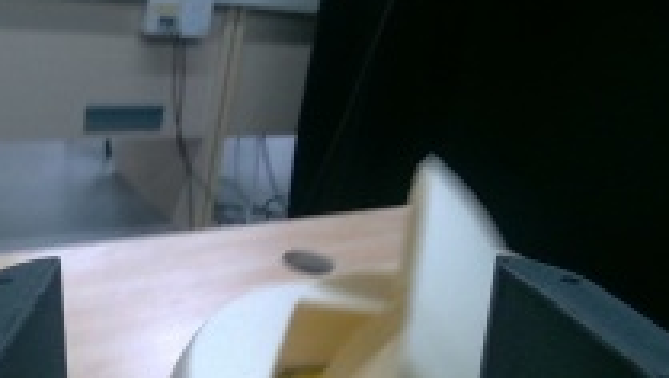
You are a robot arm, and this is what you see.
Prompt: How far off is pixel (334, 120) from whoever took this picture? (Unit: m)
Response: 1.71

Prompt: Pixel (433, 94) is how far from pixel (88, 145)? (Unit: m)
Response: 1.32

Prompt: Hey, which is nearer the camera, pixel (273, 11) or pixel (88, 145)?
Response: pixel (273, 11)

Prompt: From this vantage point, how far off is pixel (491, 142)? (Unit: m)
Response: 1.71

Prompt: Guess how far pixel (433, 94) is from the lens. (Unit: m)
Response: 1.80

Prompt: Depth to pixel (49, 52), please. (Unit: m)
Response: 1.50

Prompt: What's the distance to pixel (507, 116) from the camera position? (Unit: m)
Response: 1.68

